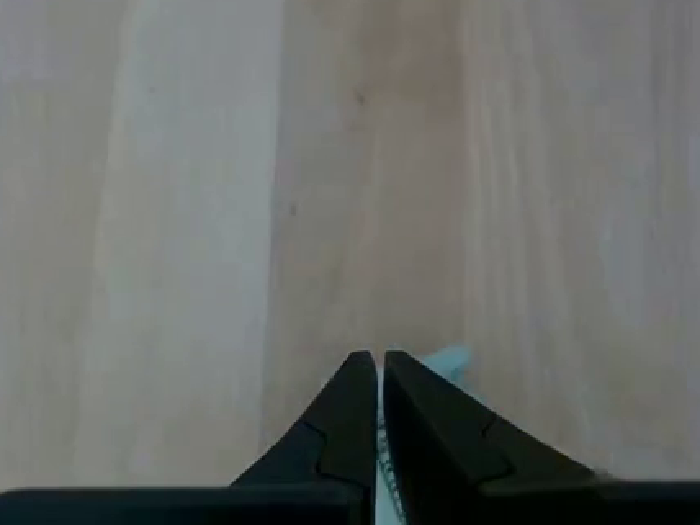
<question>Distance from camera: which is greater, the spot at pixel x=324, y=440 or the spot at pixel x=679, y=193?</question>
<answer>The spot at pixel x=679, y=193.</answer>
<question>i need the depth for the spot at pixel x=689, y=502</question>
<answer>3.5 centimeters.</answer>
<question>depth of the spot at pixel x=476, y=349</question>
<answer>13.0 centimeters.</answer>
